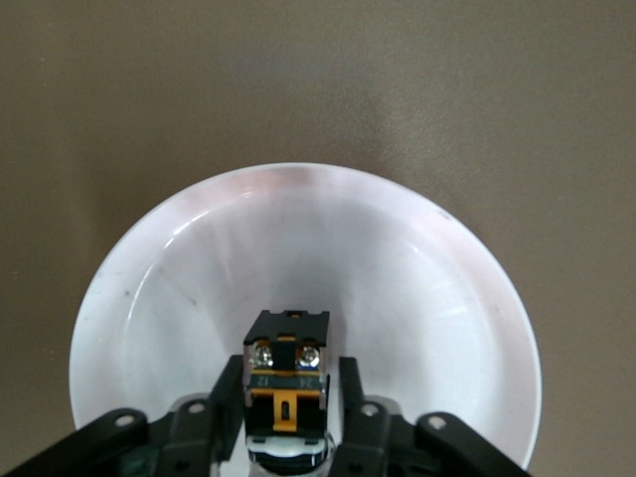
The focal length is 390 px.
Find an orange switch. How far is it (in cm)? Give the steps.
Position in the image: (285, 343)
Endpoints: (242, 394), (328, 393)
Size in the image = √((328 - 242)² + (394 - 393)²) = 86 px
True size ≈ 3.0 cm
Distance = focal length · true size / size in the image = 390 · 3.0 / 86 = 13.6 cm
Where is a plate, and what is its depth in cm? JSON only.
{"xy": [297, 229], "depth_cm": 15.3}
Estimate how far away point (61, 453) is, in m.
0.097
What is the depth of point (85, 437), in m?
0.102
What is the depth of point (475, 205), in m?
0.154
